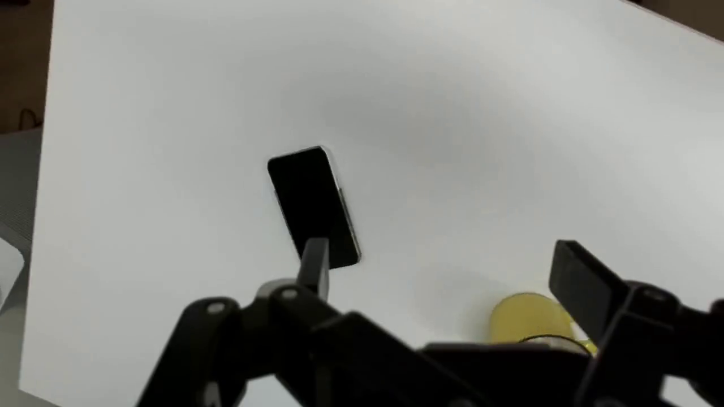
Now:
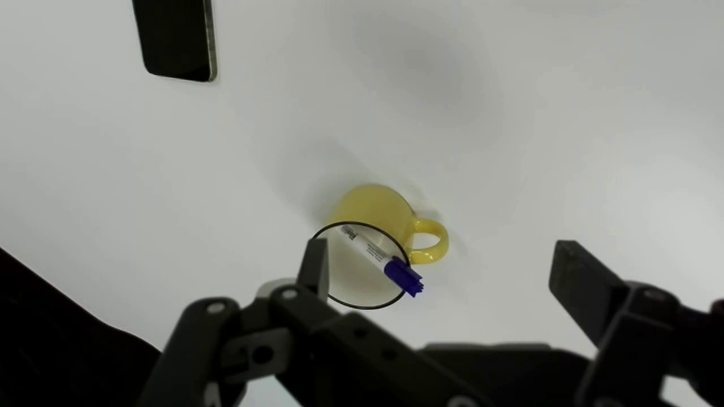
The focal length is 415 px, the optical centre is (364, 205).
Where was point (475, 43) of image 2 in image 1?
[565, 164]
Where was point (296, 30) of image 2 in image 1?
[419, 203]
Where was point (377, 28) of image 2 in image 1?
[483, 180]
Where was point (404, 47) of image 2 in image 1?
[509, 186]
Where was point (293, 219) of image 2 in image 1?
hidden
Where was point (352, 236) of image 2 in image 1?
hidden
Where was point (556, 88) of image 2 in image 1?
[645, 172]
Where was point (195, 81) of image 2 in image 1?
[345, 266]
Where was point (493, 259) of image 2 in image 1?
hidden
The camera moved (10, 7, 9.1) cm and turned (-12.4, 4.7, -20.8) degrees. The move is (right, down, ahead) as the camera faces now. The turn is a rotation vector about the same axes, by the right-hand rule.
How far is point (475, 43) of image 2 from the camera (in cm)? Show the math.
Match in image 1: (565, 164)
Lens distortion: small
Without the rotation = (565, 164) rotated by (12.4, -4.7, 20.8) degrees = (547, 144)
Parallax in y = 144 - 43 = 101 px
Pixels from centre = 144 - 205 = -61 px
Depth = (focal length × move down - pixels from centre × move ahead) / parallax = (415 × 7 - (-61) × 9.1) / 101 = (2905 - (-555.1)) / 101 = 3460.1 / 101 = 34.3 cm
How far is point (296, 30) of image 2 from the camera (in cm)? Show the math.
Match in image 1: (419, 203)
Lens distortion: small
Without the rotation = (419, 203) rotated by (12.4, -4.7, 20.8) degrees = (399, 128)
Parallax in x = 399 - 296 = 103 px
Pixels from centre = 399 - 364 = 35 px
Depth = (focal length × move right - pixels from centre × move ahead) / parallax = (415 × 10 - 35 × 9.1) / 103 = (4150 - 318.5) / 103 = 3831.5 / 103 = 37.2 cm
